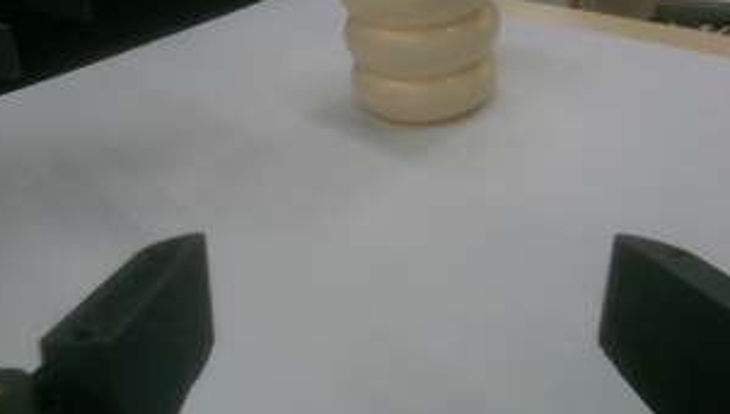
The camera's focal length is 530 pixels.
[request] Tell me the distance between the camera and the spot at pixel (39, 255).
[reply] 299 millimetres from the camera.
[request] What's the distance from my viewpoint to the spot at pixel (216, 306)?
[reply] It's 252 millimetres away.
[request] How far back from the lens is the spot at pixel (714, 161)?
[reply] Looks like 295 millimetres.
[request] What's the camera's distance to the spot at pixel (47, 102)?
[reply] It's about 466 millimetres away.
[request] How do the spot at pixel (281, 185) and the spot at pixel (64, 301) compare, which is closer to the camera?
[reply] The spot at pixel (64, 301) is nearer.
[request] What's the depth to the spot at pixel (97, 131)?
[reply] The camera is 410 millimetres from the spot at pixel (97, 131).
